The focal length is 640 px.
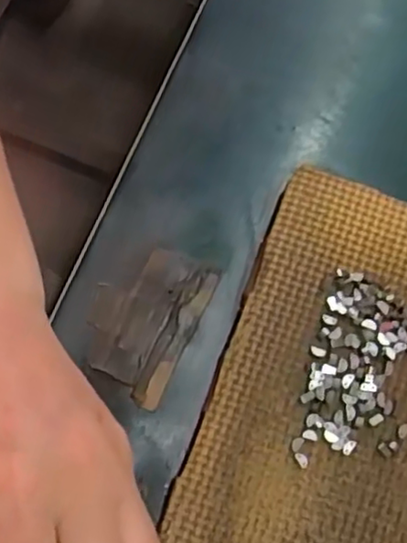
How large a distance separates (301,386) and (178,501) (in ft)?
0.23

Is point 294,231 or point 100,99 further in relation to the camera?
point 100,99

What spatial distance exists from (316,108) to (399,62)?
5.1 centimetres

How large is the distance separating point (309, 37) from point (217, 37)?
50mm

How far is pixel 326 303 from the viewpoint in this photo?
0.937 feet

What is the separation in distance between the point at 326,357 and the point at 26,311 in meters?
0.13

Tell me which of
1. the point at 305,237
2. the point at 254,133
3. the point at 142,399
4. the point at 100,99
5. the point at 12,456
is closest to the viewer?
the point at 12,456

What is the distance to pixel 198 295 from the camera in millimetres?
289

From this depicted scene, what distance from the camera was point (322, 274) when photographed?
0.956ft

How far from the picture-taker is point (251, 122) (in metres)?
0.33

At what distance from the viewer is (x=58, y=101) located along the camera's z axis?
1236 millimetres

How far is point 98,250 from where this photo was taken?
0.960ft

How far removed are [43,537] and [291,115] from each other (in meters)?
0.24

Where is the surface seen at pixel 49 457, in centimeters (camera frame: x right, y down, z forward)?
(-4.8, 5.8, 19.4)

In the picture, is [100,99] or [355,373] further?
[100,99]

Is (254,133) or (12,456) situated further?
(254,133)

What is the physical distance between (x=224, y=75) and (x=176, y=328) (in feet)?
0.44

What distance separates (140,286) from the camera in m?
0.28

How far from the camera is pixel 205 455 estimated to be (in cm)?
26.0

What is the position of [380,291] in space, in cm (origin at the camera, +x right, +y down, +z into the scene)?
(7.7, 0.9, 28.9)

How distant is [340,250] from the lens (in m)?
0.30

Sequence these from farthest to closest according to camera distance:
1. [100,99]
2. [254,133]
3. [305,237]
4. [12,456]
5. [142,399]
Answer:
1. [100,99]
2. [254,133]
3. [305,237]
4. [142,399]
5. [12,456]

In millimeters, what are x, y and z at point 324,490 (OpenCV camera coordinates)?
(50, 90, 263)
